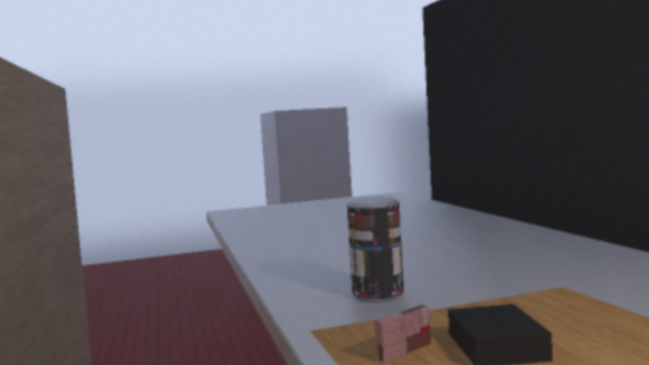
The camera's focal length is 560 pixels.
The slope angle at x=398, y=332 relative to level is 90 deg.
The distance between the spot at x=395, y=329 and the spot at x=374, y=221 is 6.9 inches.
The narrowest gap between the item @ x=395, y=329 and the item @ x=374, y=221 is 5.0 inches.
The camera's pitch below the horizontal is 6 deg.
